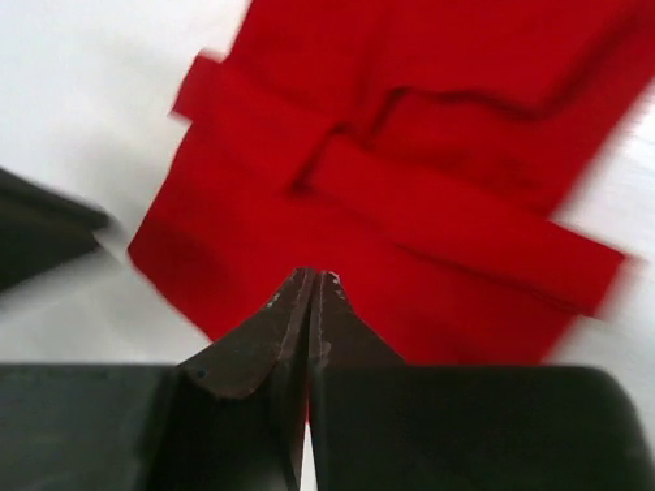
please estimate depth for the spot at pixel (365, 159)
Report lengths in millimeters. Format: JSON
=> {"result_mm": 268}
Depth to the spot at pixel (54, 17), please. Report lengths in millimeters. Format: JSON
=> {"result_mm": 403}
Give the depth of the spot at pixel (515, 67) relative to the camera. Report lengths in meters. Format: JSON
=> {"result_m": 0.230}
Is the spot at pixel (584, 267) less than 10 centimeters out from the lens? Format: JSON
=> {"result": false}
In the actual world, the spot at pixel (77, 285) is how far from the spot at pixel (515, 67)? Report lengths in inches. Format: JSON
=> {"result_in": 13.6}
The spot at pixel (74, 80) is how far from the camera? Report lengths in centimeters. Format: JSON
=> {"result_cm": 39.3}
